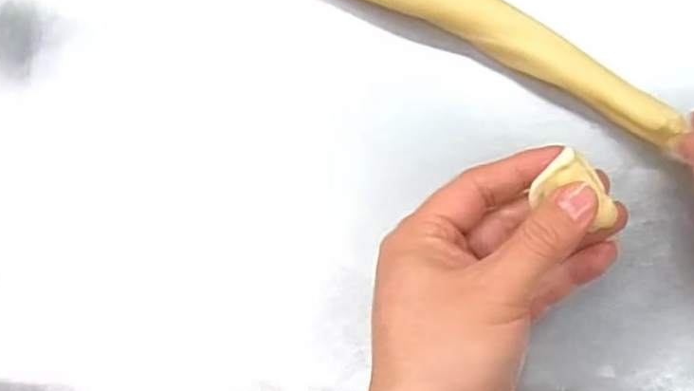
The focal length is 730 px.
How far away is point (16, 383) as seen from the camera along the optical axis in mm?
421

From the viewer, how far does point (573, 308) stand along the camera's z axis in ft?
1.149

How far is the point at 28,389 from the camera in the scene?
421 mm

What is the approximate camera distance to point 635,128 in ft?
1.104

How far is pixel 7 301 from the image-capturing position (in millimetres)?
429

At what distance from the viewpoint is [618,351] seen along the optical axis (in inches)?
13.48

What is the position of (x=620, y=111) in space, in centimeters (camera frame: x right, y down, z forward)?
(13.5, -4.1, 33.7)

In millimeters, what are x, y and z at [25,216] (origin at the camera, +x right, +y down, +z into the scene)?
(-166, 12, 436)

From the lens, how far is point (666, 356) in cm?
33.6

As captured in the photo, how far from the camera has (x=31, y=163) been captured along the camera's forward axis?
0.438 meters

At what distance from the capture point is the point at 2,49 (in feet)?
1.449

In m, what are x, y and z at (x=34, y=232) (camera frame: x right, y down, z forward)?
(-0.163, 0.021, 0.439)
